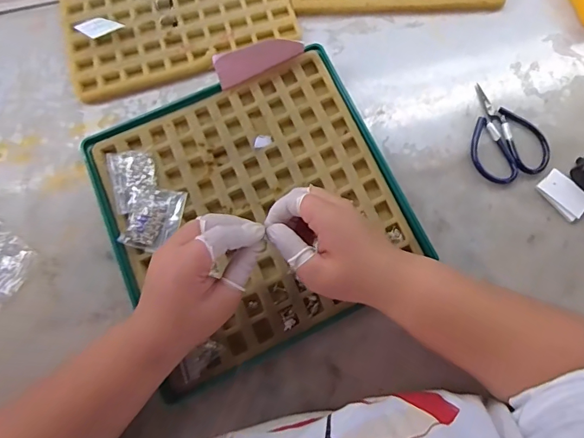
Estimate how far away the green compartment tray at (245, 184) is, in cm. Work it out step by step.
Endpoints: (121, 279), (381, 150)
Real size ≈ 29.0 cm
Apparent size = √((381 - 121)² + (279 - 150)²) = 290 px
Focal length ≈ 430 px
Distance from the camera = focal length × real size / apparent size = 430 × 29.0 / 290 = 43.0 cm
